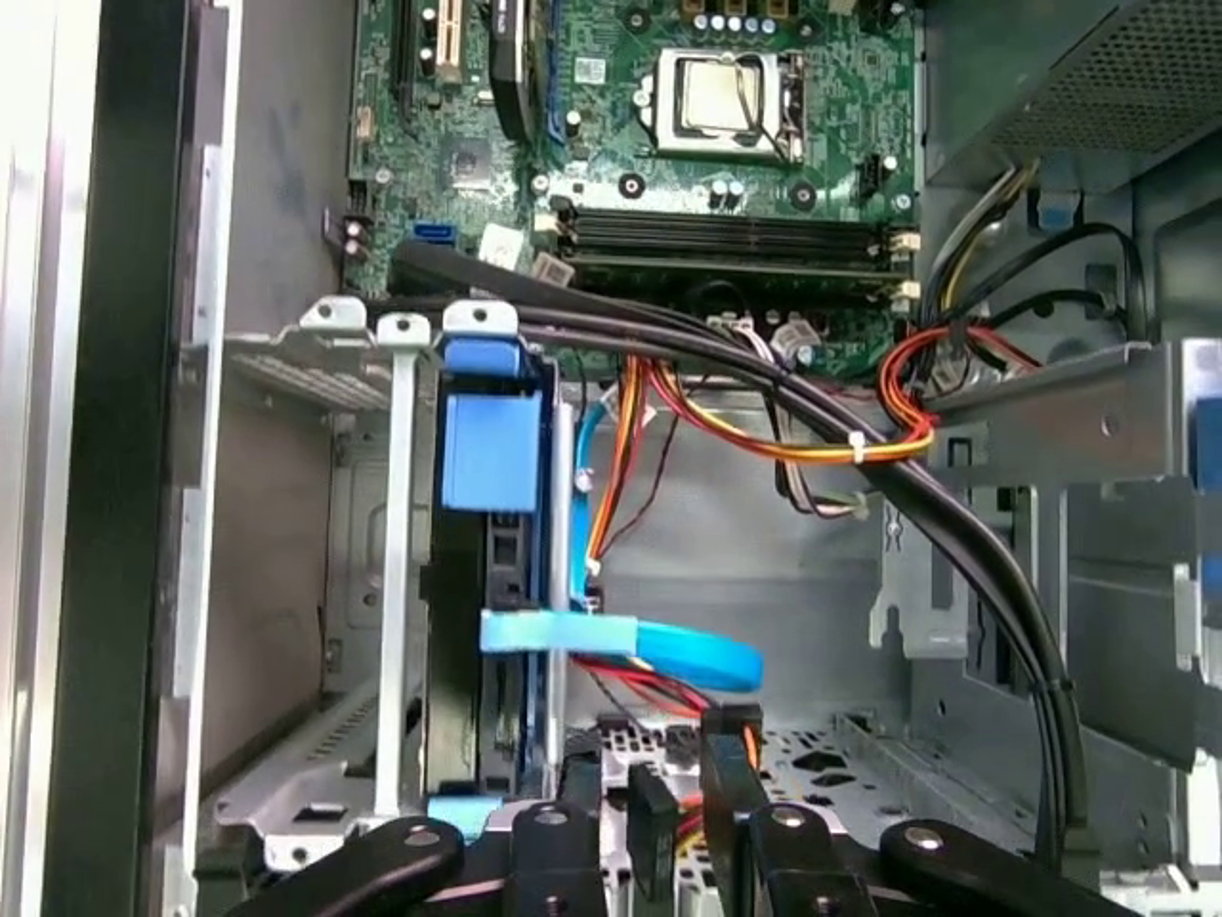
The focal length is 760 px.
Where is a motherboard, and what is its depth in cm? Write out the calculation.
Location: (707, 157)
Edges: (350, 188), (915, 188)
Apparent size = 915 − 350 = 565 px
True size ≈ 24.4 cm
Distance = focal length × true size ÷ apparent size = 760 × 24.4 ÷ 565 = 32.8 cm
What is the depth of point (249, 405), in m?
0.240
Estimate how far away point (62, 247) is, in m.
0.330
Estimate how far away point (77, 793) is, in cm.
15.2
